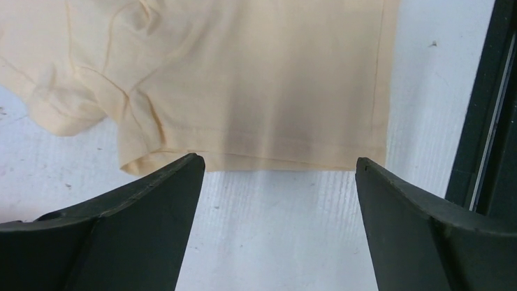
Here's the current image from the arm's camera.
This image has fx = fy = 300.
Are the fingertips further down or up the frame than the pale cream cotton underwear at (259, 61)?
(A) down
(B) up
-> A
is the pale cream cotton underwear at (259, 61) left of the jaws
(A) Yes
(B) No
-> A
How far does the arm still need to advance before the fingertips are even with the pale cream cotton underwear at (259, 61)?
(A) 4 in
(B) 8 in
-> A
